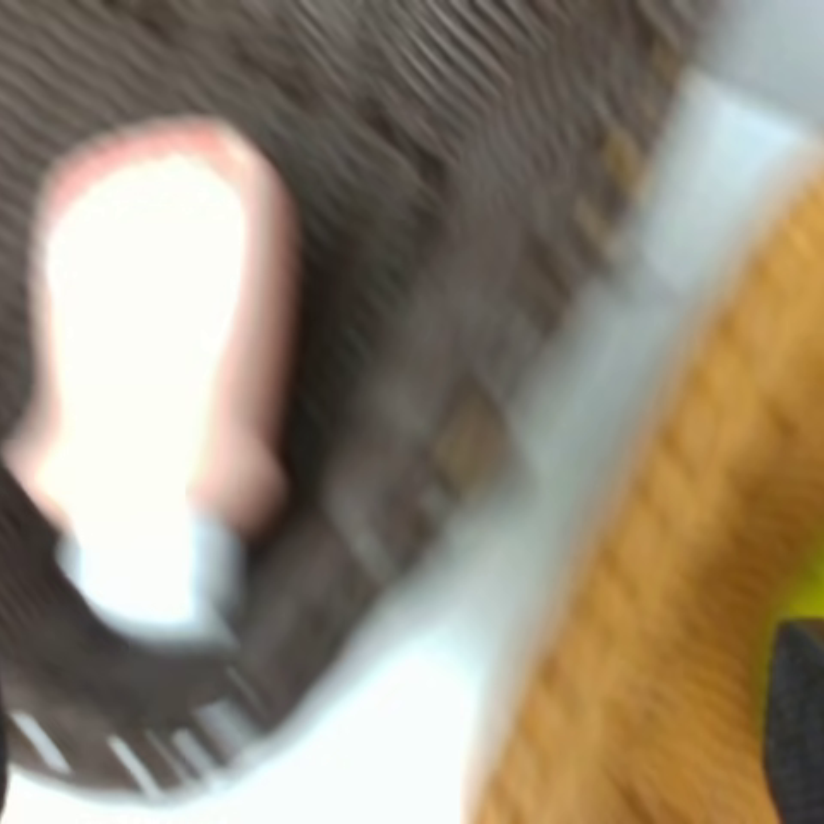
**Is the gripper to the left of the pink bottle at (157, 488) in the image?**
no

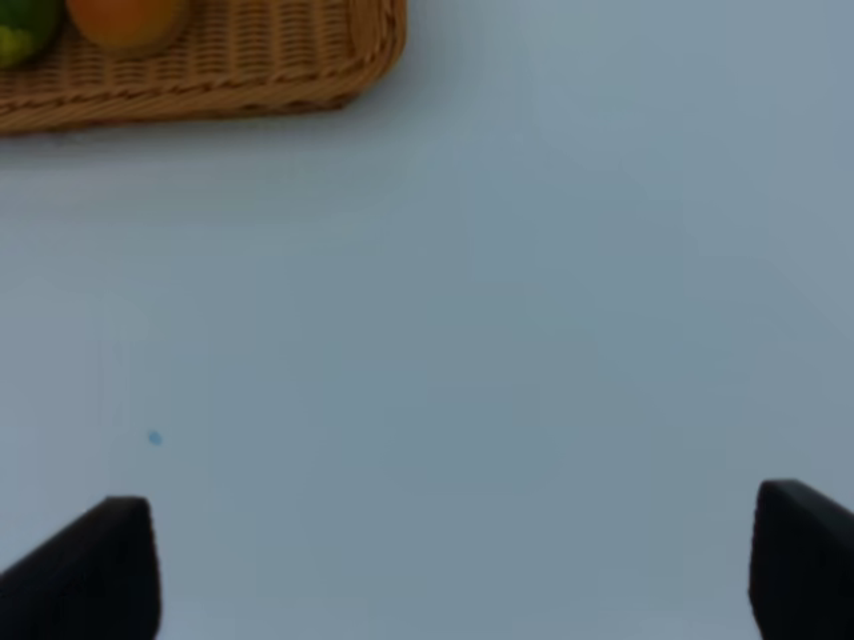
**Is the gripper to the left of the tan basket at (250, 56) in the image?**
no

